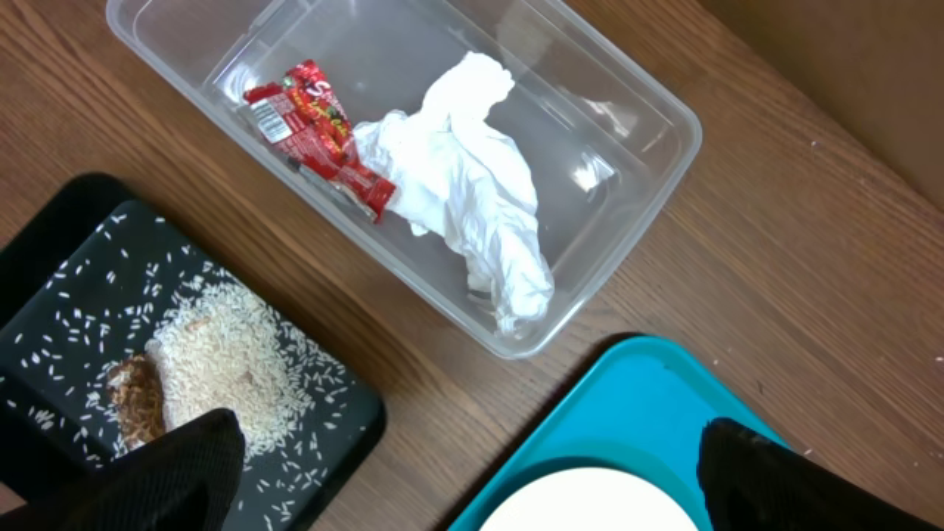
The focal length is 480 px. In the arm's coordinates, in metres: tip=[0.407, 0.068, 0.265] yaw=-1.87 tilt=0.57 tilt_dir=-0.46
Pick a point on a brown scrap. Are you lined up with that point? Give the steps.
Brown scrap: at (137, 397)
Where the gripper would land: (435, 350)
Error right in the picture ≈ -0.203 m
Error up in the picture ≈ -0.031 m
Picture right, in the arm's axes = (cos(yaw), sin(yaw)) = (cos(-1.87), sin(-1.87)) = (-0.295, -0.956)
Picture up, in the arm's axes = (-sin(yaw), cos(yaw)) = (0.956, -0.295)
Move = error right * picture right + error up * picture up = -0.203 * (-0.295, -0.956) + (-0.031) * (0.956, -0.295) = (0.030, 0.203) m
New position = tip + move = (0.407, 0.068) + (0.030, 0.203) = (0.437, 0.271) m
Length of the move = sqrt(0.030^2 + 0.203^2) = 0.205 m
Lined up (within 0.02 m)? 0.205 >= 0.02, so no
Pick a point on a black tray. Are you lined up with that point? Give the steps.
Black tray: at (59, 244)
Where the gripper would land: (435, 350)
Error right in the picture ≈ -0.273 m
Error up in the picture ≈ 0.076 m
Picture right, in the arm's axes = (cos(yaw), sin(yaw)) = (cos(-1.87), sin(-1.87)) = (-0.295, -0.956)
Picture up, in the arm's axes = (-sin(yaw), cos(yaw)) = (0.956, -0.295)
Move = error right * picture right + error up * picture up = -0.273 * (-0.295, -0.956) + 0.076 * (0.956, -0.295) = (0.153, 0.239) m
New position = tip + move = (0.407, 0.068) + (0.153, 0.239) = (0.560, 0.307) m
Length of the move = sqrt(0.153^2 + 0.239^2) = 0.284 m
Lined up (within 0.02 m)? 0.284 >= 0.02, so no
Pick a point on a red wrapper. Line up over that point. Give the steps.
Red wrapper: at (317, 124)
Where the gripper would land: (435, 350)
Error right in the picture ≈ -0.089 m
Error up in the picture ≈ 0.164 m
Picture right, in the arm's axes = (cos(yaw), sin(yaw)) = (cos(-1.87), sin(-1.87)) = (-0.295, -0.956)
Picture up, in the arm's axes = (-sin(yaw), cos(yaw)) = (0.956, -0.295)
Move = error right * picture right + error up * picture up = -0.089 * (-0.295, -0.956) + 0.164 * (0.956, -0.295) = (0.183, 0.037) m
New position = tip + move = (0.407, 0.068) + (0.183, 0.037) = (0.590, 0.105) m
Length of the move = sqrt(0.183^2 + 0.037^2) = 0.187 m
Lined up before the move (within 0.02 m)? 0.187 >= 0.02, so no
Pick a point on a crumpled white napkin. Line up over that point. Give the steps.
Crumpled white napkin: at (472, 183)
Where the gripper would land: (435, 350)
Error right in the picture ≈ 0.022 m
Error up in the picture ≈ 0.113 m
Picture right, in the arm's axes = (cos(yaw), sin(yaw)) = (cos(-1.87), sin(-1.87)) = (-0.295, -0.956)
Picture up, in the arm's axes = (-sin(yaw), cos(yaw)) = (0.956, -0.295)
Move = error right * picture right + error up * picture up = 0.022 * (-0.295, -0.956) + 0.113 * (0.956, -0.295) = (0.102, -0.054) m
New position = tip + move = (0.407, 0.068) + (0.102, -0.054) = (0.509, 0.014) m
Length of the move = sqrt(0.102^2 + (-0.054)^2) = 0.115 m
Lined up before the move (within 0.02 m)? 0.115 >= 0.02, so no
